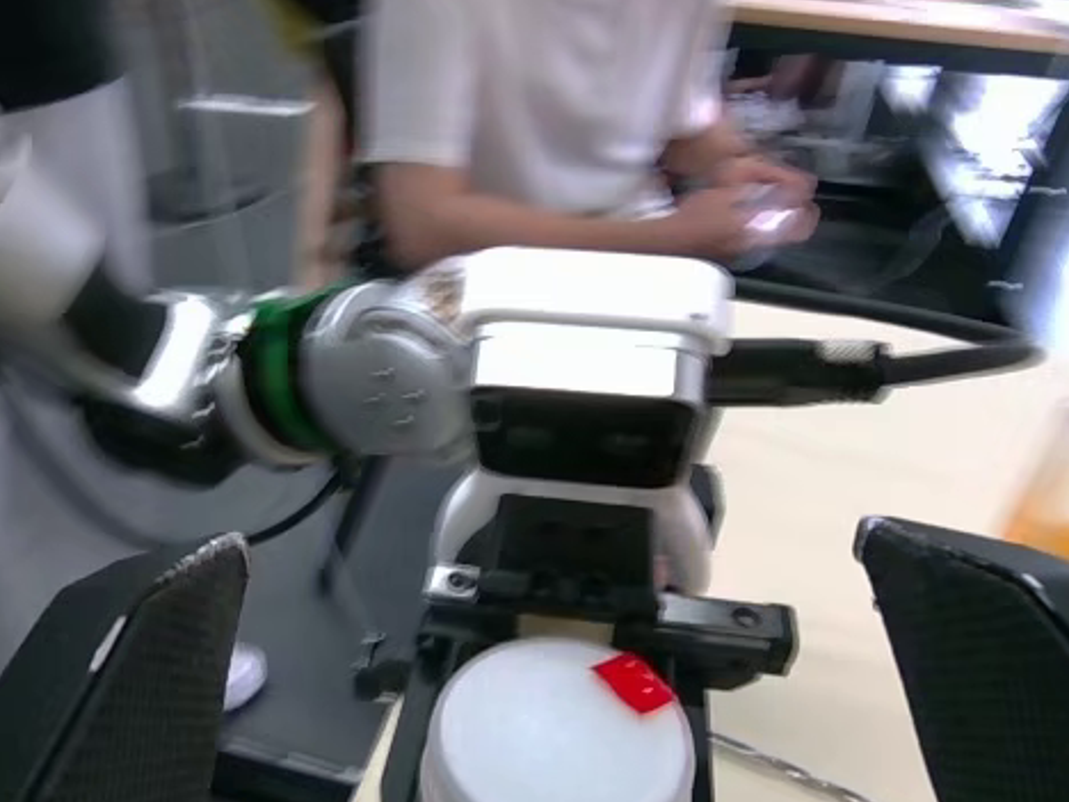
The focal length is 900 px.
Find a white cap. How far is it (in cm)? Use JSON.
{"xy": [553, 787], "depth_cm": 12.0}
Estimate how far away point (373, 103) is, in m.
0.915
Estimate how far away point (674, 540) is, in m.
0.203
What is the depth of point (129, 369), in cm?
33.3
